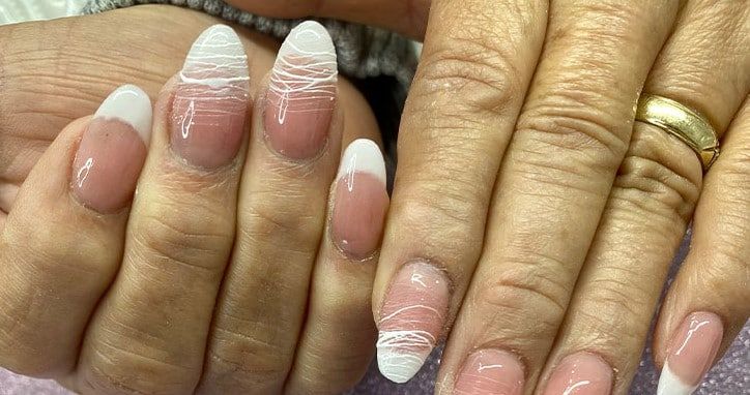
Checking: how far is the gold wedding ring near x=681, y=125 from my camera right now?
26.3 cm.
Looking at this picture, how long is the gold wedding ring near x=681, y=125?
Looks like 1.9 cm.
